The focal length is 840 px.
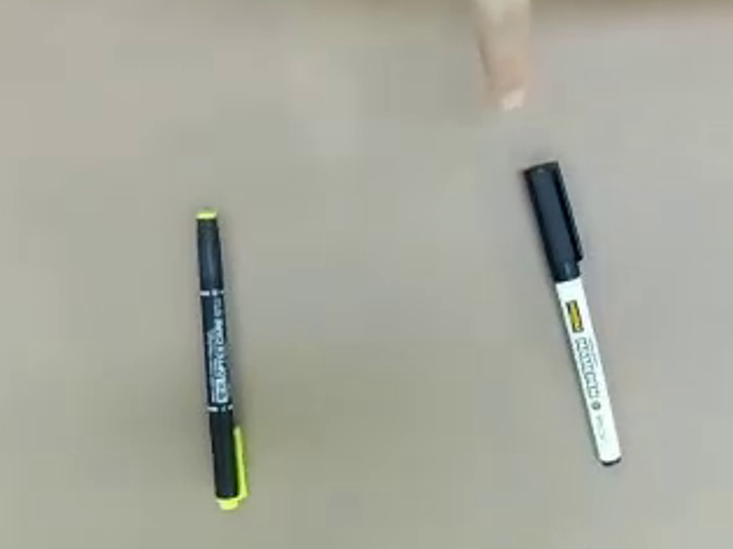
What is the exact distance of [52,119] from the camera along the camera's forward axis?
1.172ft

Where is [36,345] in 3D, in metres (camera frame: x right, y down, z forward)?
(-0.152, 0.031, 0.368)

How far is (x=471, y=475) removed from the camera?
1.231ft

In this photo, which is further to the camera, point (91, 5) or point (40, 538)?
point (40, 538)

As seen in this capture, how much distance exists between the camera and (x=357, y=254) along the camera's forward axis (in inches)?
14.35

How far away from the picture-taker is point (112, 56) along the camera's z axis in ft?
1.164

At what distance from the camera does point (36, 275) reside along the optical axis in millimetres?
364

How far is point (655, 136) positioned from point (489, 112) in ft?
0.248

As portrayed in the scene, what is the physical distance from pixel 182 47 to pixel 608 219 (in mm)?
201

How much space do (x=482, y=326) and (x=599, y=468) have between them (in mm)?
88

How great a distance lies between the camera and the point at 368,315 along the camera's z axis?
1.204 ft

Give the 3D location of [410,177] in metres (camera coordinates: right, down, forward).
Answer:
(0.019, -0.042, 0.361)

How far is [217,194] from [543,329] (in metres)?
0.155

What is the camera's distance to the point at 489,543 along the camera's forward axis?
0.379 m

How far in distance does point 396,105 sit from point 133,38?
11.9 centimetres

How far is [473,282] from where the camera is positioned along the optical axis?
0.366 m

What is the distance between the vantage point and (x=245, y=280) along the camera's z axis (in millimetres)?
365

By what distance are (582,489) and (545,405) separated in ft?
0.149

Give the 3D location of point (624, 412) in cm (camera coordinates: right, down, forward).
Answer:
(12.0, 6.2, 37.3)
